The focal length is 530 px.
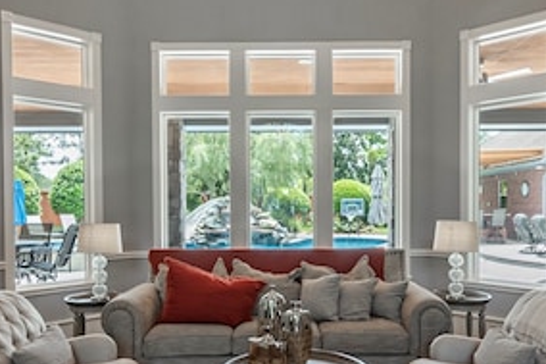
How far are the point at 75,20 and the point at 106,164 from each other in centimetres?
146

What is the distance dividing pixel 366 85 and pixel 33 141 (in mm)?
3494

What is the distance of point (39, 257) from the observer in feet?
16.9

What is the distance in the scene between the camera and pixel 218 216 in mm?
5844

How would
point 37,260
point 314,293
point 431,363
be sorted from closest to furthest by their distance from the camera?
1. point 431,363
2. point 314,293
3. point 37,260

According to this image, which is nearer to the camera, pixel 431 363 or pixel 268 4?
pixel 431 363

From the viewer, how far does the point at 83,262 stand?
5507mm

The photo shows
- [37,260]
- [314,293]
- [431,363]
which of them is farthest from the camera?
[37,260]

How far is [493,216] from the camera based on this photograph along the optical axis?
5.43 meters

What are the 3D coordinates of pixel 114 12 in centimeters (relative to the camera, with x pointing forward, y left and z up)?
(568, 166, 175)

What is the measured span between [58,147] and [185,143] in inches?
51.3

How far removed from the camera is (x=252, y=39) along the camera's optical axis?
5.82 m

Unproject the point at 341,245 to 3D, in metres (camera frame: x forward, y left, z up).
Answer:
(5.78, -0.75, -0.71)

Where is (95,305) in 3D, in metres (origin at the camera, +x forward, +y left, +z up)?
(4.35, 1.48, -1.03)

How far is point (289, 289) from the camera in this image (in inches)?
175

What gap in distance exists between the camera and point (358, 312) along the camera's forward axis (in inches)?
166

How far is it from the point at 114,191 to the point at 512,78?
4172mm

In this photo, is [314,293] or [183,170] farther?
[183,170]

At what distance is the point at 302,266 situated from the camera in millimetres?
4571

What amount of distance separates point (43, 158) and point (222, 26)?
231 cm

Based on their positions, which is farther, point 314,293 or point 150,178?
point 150,178

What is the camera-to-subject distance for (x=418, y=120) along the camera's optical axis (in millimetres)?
5776

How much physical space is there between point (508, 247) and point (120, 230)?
3.85 meters
